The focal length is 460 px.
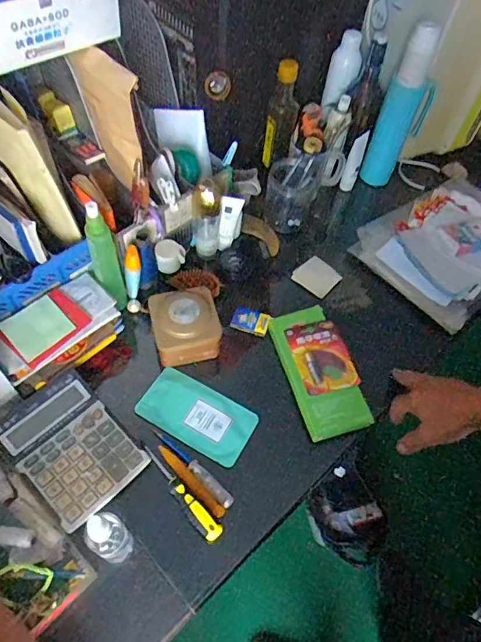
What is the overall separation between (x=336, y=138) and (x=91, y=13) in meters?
0.466

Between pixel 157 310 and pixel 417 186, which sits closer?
pixel 157 310

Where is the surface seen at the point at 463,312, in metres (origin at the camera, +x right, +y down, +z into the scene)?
(0.372, -0.014, 0.771)

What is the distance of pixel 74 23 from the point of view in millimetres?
591

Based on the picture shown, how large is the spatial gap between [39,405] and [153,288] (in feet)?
0.865

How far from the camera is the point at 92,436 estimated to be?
0.625 metres

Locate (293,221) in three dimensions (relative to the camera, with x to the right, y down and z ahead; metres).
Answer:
(0.099, -0.188, 0.871)

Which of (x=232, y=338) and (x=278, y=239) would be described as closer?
(x=232, y=338)

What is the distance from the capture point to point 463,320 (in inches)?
30.44

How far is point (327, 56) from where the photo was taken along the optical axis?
856 mm

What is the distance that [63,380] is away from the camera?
2.115 feet

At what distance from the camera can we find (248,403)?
0.692 m

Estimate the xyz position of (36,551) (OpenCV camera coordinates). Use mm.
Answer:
(-244, 276, 554)

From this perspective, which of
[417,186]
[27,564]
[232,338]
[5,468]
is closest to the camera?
[27,564]

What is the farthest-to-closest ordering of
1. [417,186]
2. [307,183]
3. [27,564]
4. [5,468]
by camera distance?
[417,186], [307,183], [5,468], [27,564]

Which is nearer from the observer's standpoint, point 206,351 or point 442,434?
point 442,434

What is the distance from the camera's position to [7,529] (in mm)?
563

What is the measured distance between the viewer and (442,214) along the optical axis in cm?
89.1

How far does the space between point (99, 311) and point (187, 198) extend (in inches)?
9.01

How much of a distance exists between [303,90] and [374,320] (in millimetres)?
447

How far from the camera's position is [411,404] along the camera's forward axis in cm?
62.9

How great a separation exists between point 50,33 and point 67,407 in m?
0.484

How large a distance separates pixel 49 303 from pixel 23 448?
20.1 centimetres
